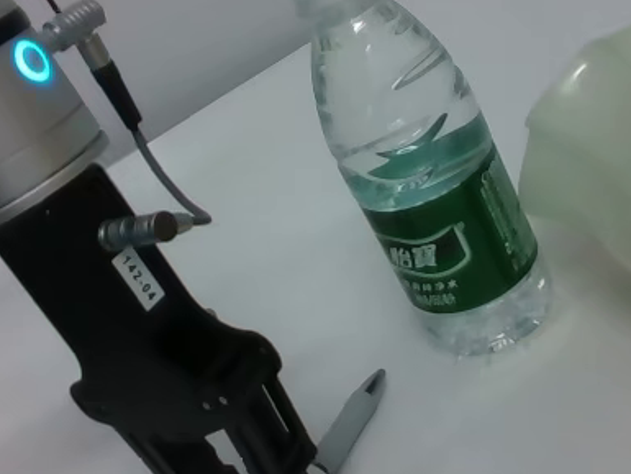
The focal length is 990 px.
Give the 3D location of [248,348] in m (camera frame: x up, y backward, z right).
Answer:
(-0.038, -0.336, -0.023)

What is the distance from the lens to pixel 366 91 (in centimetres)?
35.9

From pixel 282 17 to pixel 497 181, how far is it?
52.2 centimetres

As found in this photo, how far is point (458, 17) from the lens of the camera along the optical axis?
743 mm

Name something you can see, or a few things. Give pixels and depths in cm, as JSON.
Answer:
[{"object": "bottle", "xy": [422, 181], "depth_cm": 36.7}]

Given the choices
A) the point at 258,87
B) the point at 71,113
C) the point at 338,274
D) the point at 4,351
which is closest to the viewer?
the point at 71,113

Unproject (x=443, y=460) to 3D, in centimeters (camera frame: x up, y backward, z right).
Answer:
(-8.5, -37.7, 4.9)

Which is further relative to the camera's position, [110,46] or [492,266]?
[110,46]

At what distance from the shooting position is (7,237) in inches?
12.35

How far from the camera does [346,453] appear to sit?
0.400 m

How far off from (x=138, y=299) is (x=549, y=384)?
0.536 feet

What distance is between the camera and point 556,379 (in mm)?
383

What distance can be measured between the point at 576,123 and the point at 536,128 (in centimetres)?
2.6

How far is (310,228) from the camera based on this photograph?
0.575 metres

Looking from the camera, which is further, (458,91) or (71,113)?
(458,91)

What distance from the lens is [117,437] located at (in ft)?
1.613

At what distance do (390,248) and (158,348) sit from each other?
0.111m

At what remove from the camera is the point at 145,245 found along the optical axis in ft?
1.060
